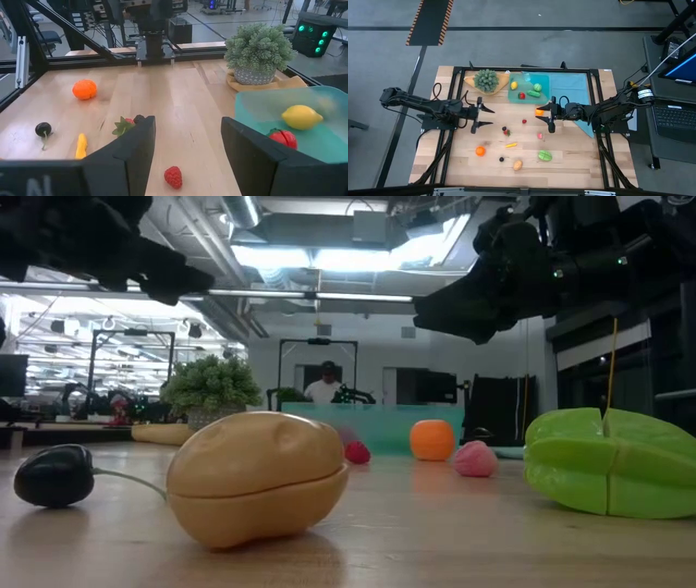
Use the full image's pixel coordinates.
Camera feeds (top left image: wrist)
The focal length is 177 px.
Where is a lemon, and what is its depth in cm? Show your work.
Position in the image: (301, 116)
Opposite edges: (291, 127), (311, 108)
Span in the image = √((311 − 291)² + (127 − 108)²) = 28 px
Physical span ≈ 4.5 cm
Distance = focal length × physical span ÷ span in the image = 177 × 4.5 ÷ 28 = 28.4 cm
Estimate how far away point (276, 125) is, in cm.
32.8
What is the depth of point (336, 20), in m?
2.835
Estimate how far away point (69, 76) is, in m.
0.516
